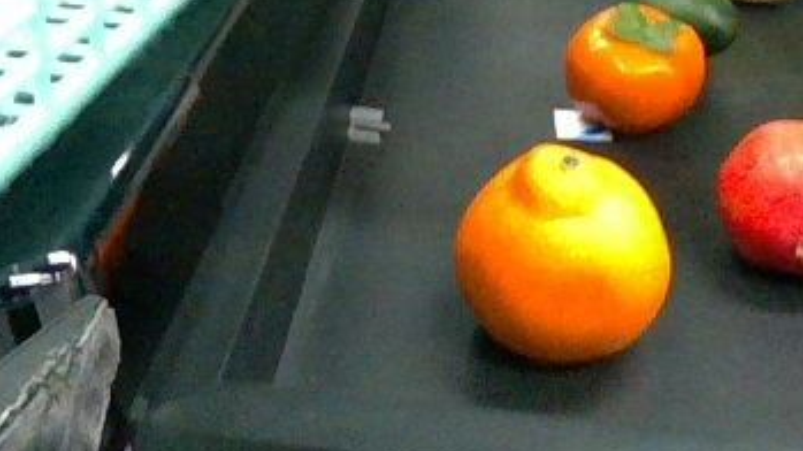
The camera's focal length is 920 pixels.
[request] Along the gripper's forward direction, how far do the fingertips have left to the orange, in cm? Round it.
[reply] 24 cm
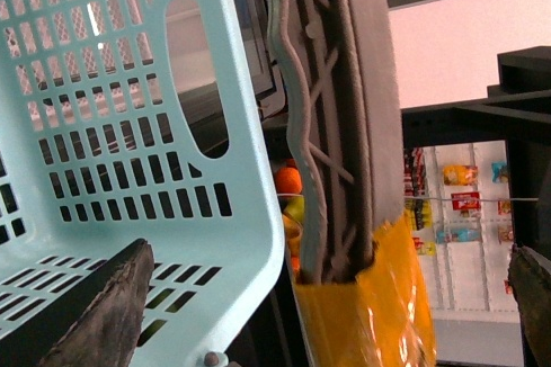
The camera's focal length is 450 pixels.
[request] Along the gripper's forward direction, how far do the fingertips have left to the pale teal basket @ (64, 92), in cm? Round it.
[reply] 23 cm
